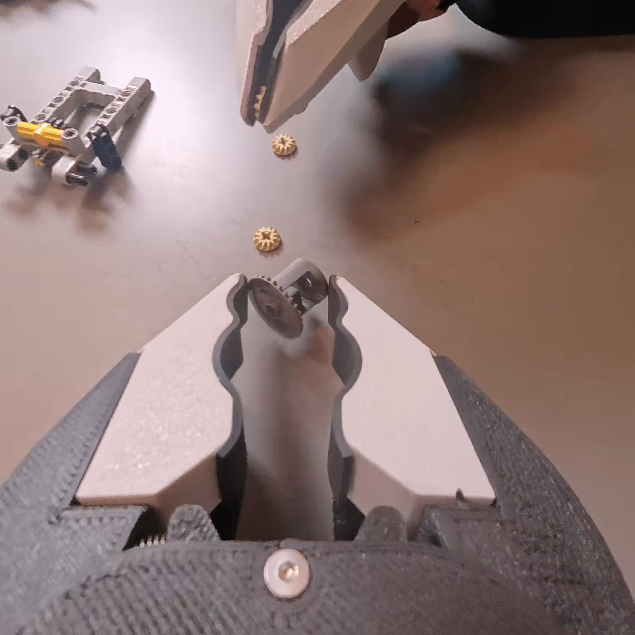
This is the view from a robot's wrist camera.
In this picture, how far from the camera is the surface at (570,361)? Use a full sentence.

Along the camera's viewing axis, the surface at (570,361) is 16.6 cm out.

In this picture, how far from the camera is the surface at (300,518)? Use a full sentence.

Along the camera's viewing axis, the surface at (300,518) is 14.0 cm out.

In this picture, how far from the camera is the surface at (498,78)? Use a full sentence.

Along the camera's viewing axis, the surface at (498,78) is 22.6 cm out.

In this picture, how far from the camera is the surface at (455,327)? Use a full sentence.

Along the camera's viewing axis, the surface at (455,327) is 17.0 cm out.

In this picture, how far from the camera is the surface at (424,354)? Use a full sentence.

Along the camera's viewing axis, the surface at (424,354) is 9.7 cm out.

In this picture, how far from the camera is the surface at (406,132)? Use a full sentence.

Along the camera's viewing axis, the surface at (406,132) is 21.0 cm out.

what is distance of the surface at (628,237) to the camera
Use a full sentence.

In camera coordinates, the surface at (628,237) has a depth of 19.0 cm.

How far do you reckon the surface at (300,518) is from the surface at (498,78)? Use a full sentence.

A string stretched from the surface at (300,518) to the surface at (498,78) would measure 25.5 cm.

